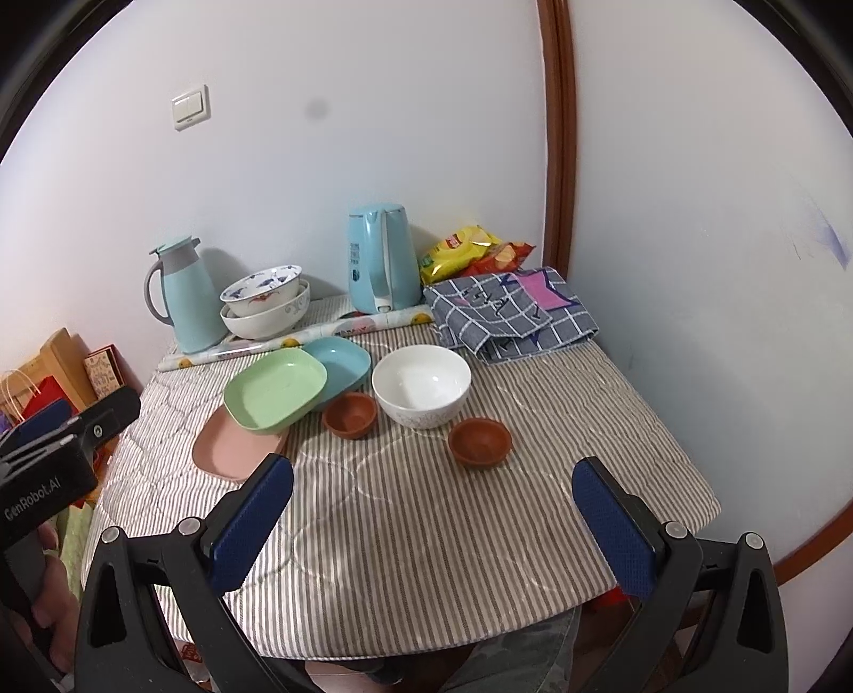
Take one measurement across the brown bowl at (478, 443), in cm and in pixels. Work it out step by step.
Physical span ≈ 7.2 cm
Edges: (448, 442), (511, 442)
Span in the image = 511 − 448 = 63 px
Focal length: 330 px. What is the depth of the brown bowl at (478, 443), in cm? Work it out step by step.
Distance = focal length × physical span ÷ span in the image = 330 × 7.2 ÷ 63 = 37.7 cm
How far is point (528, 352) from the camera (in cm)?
52.3
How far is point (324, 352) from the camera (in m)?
0.53
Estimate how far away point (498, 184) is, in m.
0.67
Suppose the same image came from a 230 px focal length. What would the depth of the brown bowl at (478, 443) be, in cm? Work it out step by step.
Distance = focal length × physical span ÷ span in the image = 230 × 7.2 ÷ 63 = 26.3 cm
